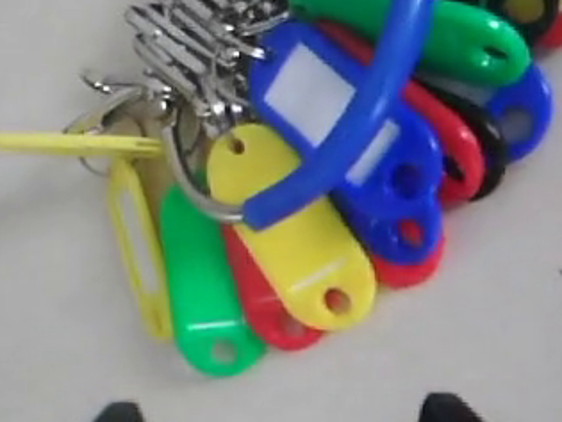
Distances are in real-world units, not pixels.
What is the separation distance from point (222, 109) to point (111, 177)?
5.0 centimetres

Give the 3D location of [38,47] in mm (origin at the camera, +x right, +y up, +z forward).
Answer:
(-70, 47, 256)

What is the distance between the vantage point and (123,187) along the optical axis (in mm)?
226

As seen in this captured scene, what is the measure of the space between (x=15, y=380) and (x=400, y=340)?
132 mm

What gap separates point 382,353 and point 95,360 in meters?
0.091

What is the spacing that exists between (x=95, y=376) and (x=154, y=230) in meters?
0.048

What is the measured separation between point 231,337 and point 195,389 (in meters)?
0.023

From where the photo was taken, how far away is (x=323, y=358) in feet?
0.639

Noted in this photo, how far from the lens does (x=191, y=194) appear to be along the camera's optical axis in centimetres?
19.8

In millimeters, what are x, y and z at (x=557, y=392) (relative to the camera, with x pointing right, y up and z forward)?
(51, -34, 163)

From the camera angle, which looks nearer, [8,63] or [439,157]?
[439,157]

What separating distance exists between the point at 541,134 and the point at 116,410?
96 mm

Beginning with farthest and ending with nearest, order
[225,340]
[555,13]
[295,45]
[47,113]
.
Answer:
[47,113] > [225,340] > [295,45] > [555,13]

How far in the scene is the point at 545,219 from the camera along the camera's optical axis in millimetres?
165

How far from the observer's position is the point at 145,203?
0.224m

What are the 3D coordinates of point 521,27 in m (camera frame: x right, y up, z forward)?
(0.044, 0.033, 0.161)

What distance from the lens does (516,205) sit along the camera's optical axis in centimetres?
16.9

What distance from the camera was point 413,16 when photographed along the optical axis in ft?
0.501

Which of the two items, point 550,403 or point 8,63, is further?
point 8,63

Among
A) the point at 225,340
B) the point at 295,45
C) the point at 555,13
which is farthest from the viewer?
the point at 225,340

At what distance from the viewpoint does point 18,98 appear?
0.261 metres

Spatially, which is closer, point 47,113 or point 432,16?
point 432,16

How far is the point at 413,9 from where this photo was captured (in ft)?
0.501
